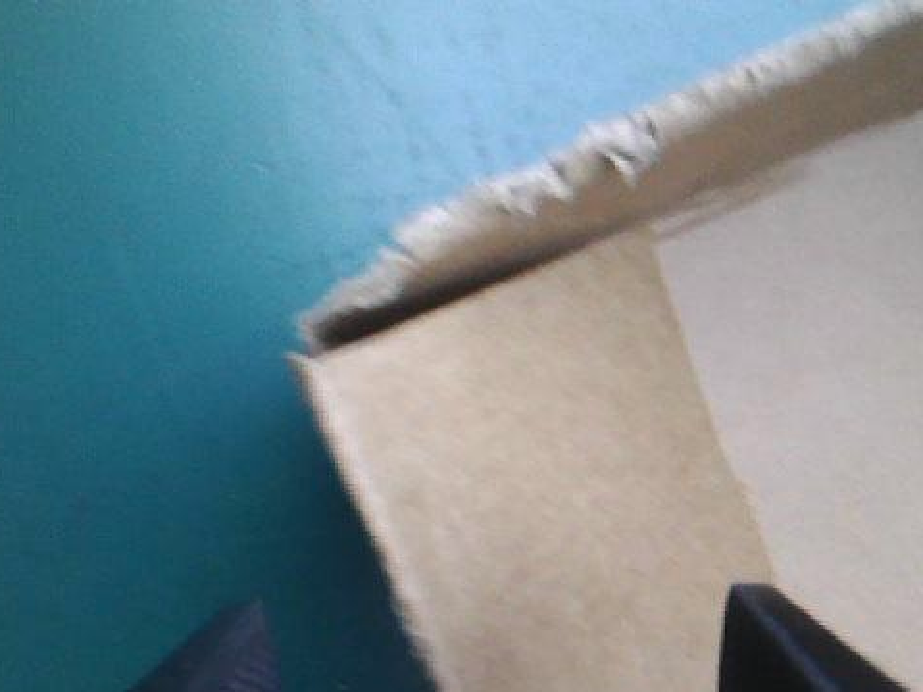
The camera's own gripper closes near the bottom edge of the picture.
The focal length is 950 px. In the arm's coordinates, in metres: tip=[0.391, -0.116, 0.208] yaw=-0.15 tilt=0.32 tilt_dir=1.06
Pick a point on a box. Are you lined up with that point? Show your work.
Box: pixel (779, 335)
Where the gripper would land: (438, 513)
Gap right in the picture ≈ 0.087 m
Gap up in the picture ≈ 0.041 m
Picture right, in the arm's axes = (cos(yaw), sin(yaw)) = (cos(-0.15), sin(-0.15)) = (0.989, -0.149)
Picture up, in the arm's axes = (-sin(yaw), cos(yaw)) = (0.149, 0.989)
Move = gap right · picture right + gap up · picture up = 0.087 · (0.989, -0.149) + 0.041 · (0.149, 0.989) = (0.092, 0.028) m
New position = tip + move = (0.391, -0.116) + (0.092, 0.028) = (0.483, -0.088) m
Distance to move = √(0.092² + 0.028²) = 0.096 m
Lined up (within 0.02 m)? 0.096 ≥ 0.02, so no
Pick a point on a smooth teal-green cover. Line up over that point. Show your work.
Smooth teal-green cover: pixel (125, 183)
Where the gripper would land: (438, 513)
Gap right in the picture ≈ -0.071 m
Gap up in the picture ≈ 0.081 m
Picture right, in the arm's axes = (cos(yaw), sin(yaw)) = (cos(-0.15), sin(-0.15)) = (0.989, -0.149)
Picture up, in the arm's axes = (-sin(yaw), cos(yaw)) = (0.149, 0.989)
Move = gap right · picture right + gap up · picture up = -0.071 · (0.989, -0.149) + 0.081 · (0.149, 0.989) = (-0.058, 0.091) m
New position = tip + move = (0.391, -0.116) + (-0.058, 0.091) = (0.333, -0.025) m
Distance to move = √((-0.058)² + 0.091²) = 0.108 m
Lined up already (within 0.02 m)? 0.108 ≥ 0.02, so no
